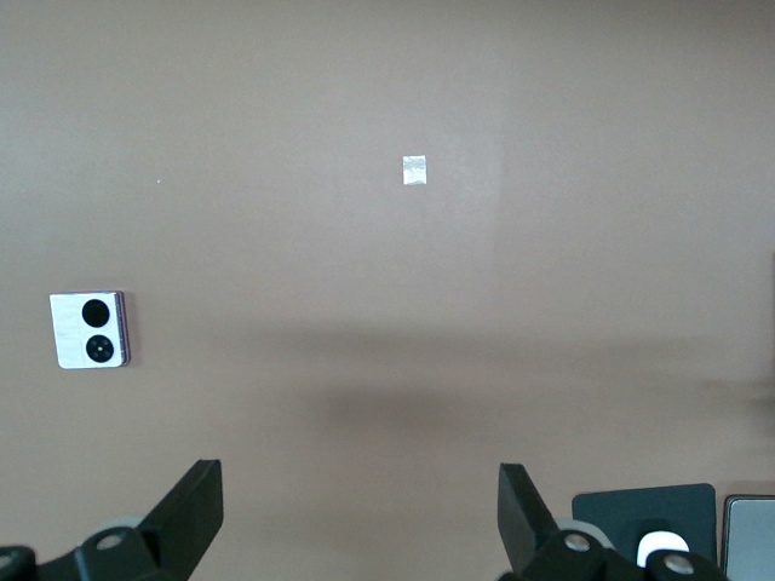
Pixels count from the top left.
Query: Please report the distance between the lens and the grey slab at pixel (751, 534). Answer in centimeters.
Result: 52.8 cm
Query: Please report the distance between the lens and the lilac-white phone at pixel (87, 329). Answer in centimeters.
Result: 51.4 cm
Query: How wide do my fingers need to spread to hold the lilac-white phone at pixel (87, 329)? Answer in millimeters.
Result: 78 mm
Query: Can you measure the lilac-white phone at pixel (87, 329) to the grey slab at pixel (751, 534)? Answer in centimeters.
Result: 77.8 cm
